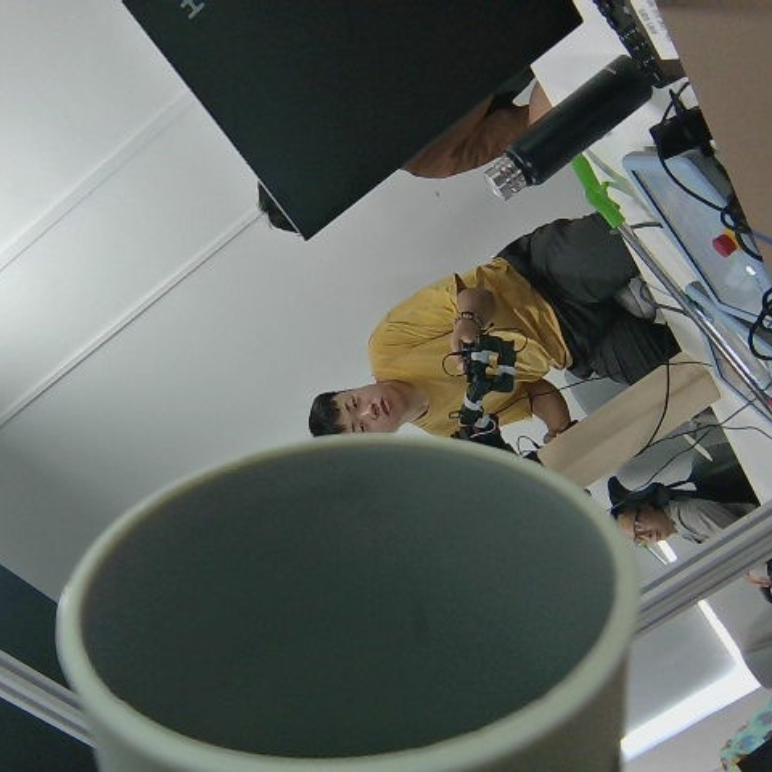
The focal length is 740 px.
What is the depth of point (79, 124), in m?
2.399
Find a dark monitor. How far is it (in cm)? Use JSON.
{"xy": [327, 92], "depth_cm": 67.1}
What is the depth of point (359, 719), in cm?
15.2
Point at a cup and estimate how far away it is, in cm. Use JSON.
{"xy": [377, 602], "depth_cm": 14.7}
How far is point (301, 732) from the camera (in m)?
0.151
